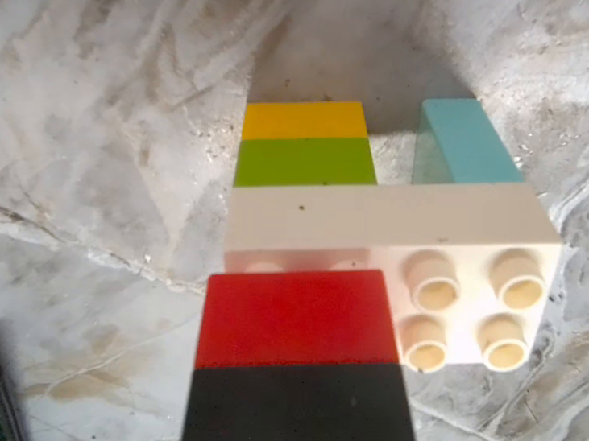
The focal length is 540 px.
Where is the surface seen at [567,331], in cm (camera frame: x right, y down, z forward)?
(10.0, 3.7, 20.1)

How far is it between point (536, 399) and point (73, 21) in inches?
8.30

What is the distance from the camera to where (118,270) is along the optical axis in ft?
0.612

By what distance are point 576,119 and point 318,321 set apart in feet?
0.360

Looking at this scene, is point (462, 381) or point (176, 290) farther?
point (462, 381)

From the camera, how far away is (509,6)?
13.4 cm

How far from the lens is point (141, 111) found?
153 millimetres

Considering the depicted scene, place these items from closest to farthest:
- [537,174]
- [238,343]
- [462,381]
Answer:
[238,343] < [537,174] < [462,381]

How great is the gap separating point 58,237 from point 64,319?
0.115 feet

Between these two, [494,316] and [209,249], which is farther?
[209,249]

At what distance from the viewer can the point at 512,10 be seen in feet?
0.442

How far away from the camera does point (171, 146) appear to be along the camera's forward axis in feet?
0.522

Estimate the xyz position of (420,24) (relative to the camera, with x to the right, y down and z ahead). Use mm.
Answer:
(33, -48, 137)

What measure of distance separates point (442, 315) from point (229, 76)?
8.2 cm

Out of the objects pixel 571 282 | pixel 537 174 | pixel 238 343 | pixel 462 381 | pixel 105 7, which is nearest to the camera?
pixel 238 343

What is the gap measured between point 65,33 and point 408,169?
0.335 ft

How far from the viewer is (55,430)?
23.8 cm

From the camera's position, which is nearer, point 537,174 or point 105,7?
point 105,7

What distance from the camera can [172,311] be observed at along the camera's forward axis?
7.78 inches

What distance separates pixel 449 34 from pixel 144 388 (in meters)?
0.169

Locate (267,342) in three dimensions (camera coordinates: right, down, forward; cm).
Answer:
(-0.4, 1.7, 8.4)

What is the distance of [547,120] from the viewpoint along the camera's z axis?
0.152 m

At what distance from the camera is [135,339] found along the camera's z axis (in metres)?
0.206
